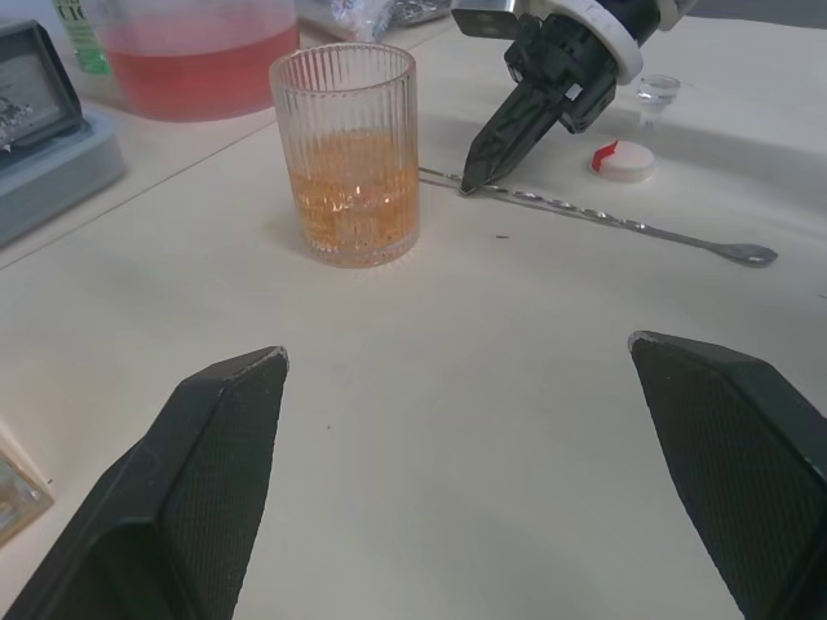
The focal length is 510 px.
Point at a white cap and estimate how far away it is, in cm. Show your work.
Location: (624, 162)
Opposite edges: (594, 158), (654, 164)
Apparent span = sqrt((654 - 594)**2 + (164 - 158)**2) = 60 px
Real span ~ 3.8 cm
Depth = focal length * real span / apparent span = 510 * 3.8 / 60 = 32.3 cm
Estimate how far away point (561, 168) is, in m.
0.338
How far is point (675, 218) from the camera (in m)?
0.290
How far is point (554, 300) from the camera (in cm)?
24.4
